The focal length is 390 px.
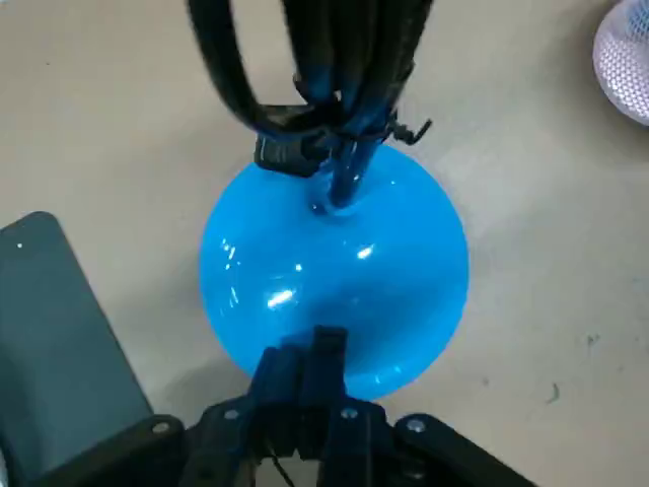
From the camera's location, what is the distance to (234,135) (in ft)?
0.707

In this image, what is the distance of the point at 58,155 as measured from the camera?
214 millimetres

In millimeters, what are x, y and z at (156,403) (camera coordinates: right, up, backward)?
(-90, -82, -204)

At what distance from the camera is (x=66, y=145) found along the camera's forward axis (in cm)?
21.5

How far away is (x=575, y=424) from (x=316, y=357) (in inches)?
6.40

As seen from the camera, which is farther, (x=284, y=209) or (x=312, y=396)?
(x=284, y=209)

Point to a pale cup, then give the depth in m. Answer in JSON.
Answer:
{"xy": [624, 57], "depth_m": 0.205}

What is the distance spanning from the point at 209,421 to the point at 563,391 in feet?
0.632

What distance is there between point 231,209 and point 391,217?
0.082 metres

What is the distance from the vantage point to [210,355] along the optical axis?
20.6cm

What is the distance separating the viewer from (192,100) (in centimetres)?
21.7

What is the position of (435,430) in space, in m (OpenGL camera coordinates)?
(0.026, -0.044, -0.093)

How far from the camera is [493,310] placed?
8.22 inches

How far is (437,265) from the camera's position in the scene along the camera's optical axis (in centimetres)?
20.1

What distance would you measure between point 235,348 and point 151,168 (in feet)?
0.354

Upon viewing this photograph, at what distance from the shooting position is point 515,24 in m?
0.221

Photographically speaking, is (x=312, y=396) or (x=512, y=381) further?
(x=512, y=381)
